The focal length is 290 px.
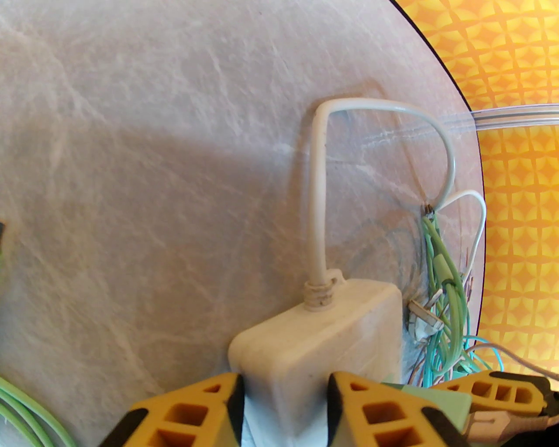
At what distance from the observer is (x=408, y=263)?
0.647 feet

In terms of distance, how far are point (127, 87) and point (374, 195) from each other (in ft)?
0.46

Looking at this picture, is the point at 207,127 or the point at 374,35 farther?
the point at 374,35

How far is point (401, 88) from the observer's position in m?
0.20

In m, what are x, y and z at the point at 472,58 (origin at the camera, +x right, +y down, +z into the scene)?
(0.319, -0.286, 0.320)

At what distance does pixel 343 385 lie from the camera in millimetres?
76

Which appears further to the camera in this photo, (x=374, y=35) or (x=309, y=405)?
(x=374, y=35)

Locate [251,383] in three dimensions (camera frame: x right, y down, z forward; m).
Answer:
(-0.008, 0.049, 0.087)

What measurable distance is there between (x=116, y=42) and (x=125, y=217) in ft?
0.20

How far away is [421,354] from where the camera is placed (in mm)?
224

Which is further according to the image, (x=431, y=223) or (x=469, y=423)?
(x=431, y=223)

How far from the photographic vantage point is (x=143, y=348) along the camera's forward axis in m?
0.08

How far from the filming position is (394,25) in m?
0.21

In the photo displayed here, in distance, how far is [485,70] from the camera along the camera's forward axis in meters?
0.34

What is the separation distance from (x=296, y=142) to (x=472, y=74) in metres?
0.48

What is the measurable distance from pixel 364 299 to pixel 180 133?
0.09 metres

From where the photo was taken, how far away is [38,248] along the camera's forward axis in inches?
2.36

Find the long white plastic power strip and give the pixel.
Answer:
(314, 331)
